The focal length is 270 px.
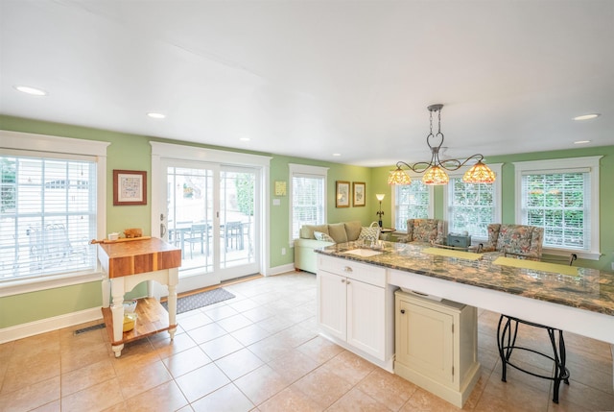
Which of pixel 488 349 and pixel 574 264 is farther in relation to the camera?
pixel 574 264

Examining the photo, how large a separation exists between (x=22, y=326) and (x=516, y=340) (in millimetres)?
5064

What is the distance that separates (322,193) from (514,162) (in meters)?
3.65

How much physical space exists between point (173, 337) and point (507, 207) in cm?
580

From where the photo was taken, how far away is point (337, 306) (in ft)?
8.55

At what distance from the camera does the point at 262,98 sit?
2.25m

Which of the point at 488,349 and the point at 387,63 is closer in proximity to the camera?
the point at 387,63

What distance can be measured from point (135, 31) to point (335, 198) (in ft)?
17.2

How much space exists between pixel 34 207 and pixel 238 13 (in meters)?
3.18

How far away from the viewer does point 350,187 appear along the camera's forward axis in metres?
6.68

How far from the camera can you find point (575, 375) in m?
2.24

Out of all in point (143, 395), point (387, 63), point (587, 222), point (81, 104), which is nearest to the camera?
point (387, 63)

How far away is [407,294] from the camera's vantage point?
219cm

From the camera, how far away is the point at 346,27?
1.30m

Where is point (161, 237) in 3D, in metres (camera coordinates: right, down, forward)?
(-2.03, 0.44, 3.80)

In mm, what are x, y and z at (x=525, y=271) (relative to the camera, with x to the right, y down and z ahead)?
(1624, 485, 2029)

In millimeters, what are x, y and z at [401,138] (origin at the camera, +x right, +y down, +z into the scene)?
(1307, -929, 3773)

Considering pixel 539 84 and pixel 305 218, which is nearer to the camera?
pixel 539 84

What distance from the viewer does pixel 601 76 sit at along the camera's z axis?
1.80m

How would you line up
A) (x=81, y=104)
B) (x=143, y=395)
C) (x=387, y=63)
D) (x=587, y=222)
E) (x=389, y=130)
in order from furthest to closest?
(x=587, y=222) > (x=389, y=130) > (x=81, y=104) > (x=143, y=395) > (x=387, y=63)

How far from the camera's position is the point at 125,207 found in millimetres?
3434

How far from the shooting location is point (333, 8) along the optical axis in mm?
1160

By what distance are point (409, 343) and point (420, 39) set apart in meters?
2.11
